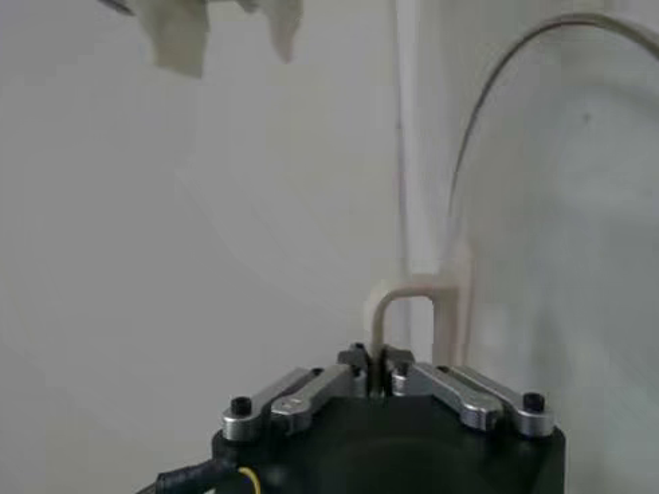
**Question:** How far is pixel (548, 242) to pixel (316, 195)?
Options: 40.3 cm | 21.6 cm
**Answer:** 40.3 cm

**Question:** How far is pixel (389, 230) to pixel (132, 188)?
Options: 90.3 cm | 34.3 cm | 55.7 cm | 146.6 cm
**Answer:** 34.3 cm

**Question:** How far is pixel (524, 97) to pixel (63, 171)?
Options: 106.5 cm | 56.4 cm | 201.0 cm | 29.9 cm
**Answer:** 56.4 cm

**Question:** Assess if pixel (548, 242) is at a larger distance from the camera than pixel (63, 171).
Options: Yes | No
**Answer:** No

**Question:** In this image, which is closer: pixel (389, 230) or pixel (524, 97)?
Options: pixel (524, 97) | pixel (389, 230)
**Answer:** pixel (524, 97)

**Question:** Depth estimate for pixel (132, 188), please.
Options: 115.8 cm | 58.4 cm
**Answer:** 58.4 cm

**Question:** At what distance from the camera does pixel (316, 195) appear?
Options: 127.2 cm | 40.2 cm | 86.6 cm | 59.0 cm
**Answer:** 59.0 cm

